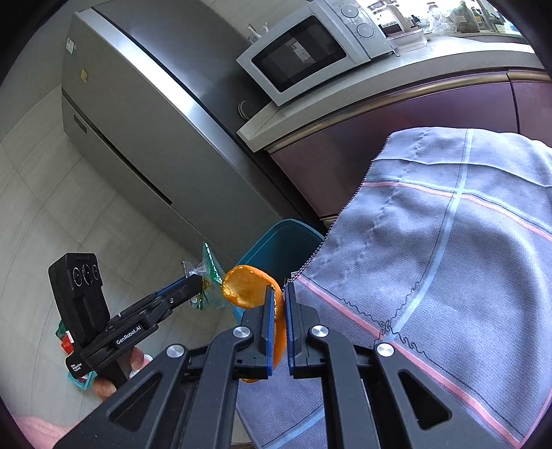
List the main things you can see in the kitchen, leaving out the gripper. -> Microwave, fridge, counter, cabinets, bin, cloth-covered surface
How much more distant from the viewpoint is the spot at pixel (278, 192) than the point @ (247, 290)? (in centimeters) Roughly is fine. -> 56 centimetres
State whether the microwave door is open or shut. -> Shut
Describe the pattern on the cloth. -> The cloth is greyish blue with pink and light blue stripes.
